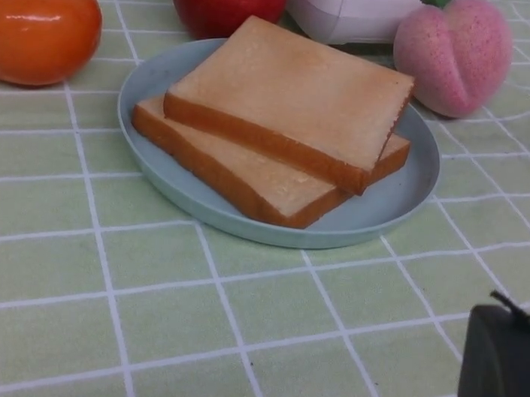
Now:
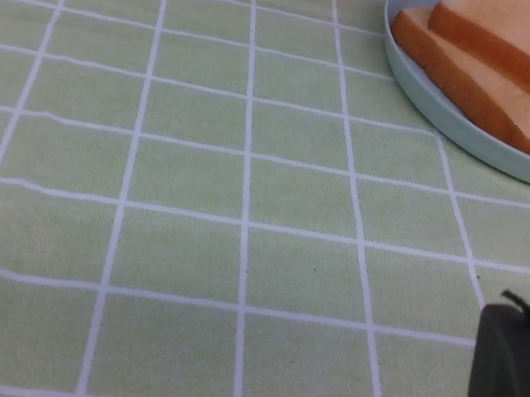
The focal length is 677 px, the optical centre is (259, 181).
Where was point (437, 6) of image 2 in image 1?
[167, 96]
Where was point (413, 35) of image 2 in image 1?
[154, 126]
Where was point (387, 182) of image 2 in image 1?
[148, 290]
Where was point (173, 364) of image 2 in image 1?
out of view
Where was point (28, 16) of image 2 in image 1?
out of view
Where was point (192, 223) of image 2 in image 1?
out of view
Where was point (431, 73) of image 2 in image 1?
[179, 159]
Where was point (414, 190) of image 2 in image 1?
[177, 290]
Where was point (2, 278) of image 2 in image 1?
out of view
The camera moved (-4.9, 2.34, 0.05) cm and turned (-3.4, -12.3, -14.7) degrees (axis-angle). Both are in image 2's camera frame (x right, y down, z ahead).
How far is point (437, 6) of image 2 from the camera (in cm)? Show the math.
In image 1: (167, 96)
Lens distortion: small
Without the rotation = (167, 96) rotated by (3.4, 12.3, 14.7) degrees = (341, 53)
Shift in x = 341 − 437 = -96 px
Pixels from centre = 341 − 259 = 82 px
Depth = (focal length × move right − pixels from centre × move ahead) / shift = (677 × (-4.9) − 82 × 0.05) / (-96) = (-3317.3 − 4.1) / (-96) = -3321.4 / (-96) = 34.6 cm
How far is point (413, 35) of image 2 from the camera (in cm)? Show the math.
In image 1: (154, 126)
Lens distortion: small
Without the rotation = (154, 126) rotated by (3.4, 12.3, 14.7) degrees = (321, 80)
Shift in x = 321 − 413 = -92 px
Pixels from centre = 321 − 259 = 62 px
Depth = (focal length × move right − pixels from centre × move ahead) / shift = (677 × (-4.9) − 62 × 0.05) / (-92) = (-3317.3 − 3.1) / (-92) = -3320.4 / (-92) = 36.1 cm
